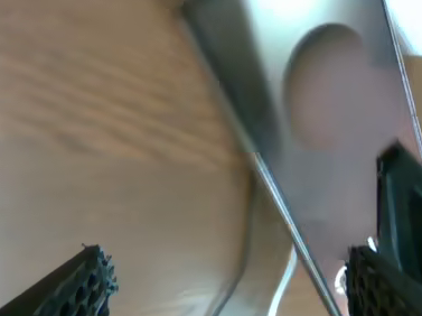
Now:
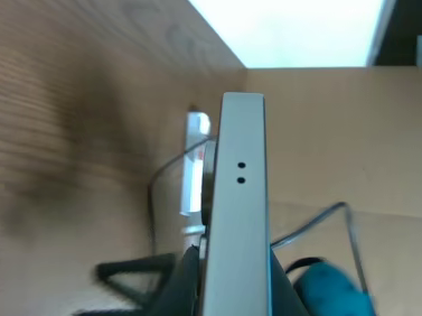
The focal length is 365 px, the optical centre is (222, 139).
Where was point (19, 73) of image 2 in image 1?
out of view
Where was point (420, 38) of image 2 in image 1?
out of view
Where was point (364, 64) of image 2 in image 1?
out of view
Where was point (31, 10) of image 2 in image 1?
out of view
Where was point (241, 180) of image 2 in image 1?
moved
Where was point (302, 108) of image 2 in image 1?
out of view
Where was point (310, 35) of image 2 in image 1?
out of view
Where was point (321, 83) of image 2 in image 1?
out of view
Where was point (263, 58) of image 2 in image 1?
out of view
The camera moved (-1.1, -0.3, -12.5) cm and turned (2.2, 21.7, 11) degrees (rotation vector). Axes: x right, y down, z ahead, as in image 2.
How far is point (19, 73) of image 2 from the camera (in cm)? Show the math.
Match in image 1: out of view, so can't triangulate
Estimated depth ≈ 33.5 cm
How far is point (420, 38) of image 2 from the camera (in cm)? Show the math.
Match in image 1: out of view, so can't triangulate
Estimated depth ≈ 101.9 cm
